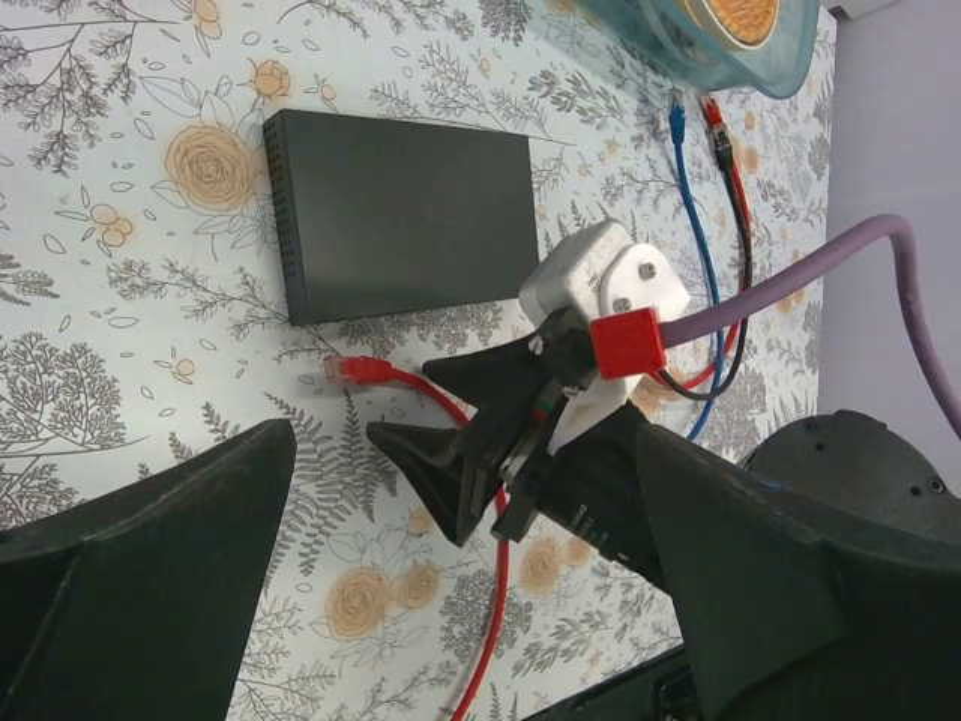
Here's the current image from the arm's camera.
What's the sideways correction so the jaws line up with the dark grey switch box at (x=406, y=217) in meters? A rough figure will do.
Answer:
I'd say 0.03 meters to the left.
How far is the dark grey switch box in front of your fingers, counting only the direction they point in meters? A rough figure will do.
Answer:
0.17 meters ahead.
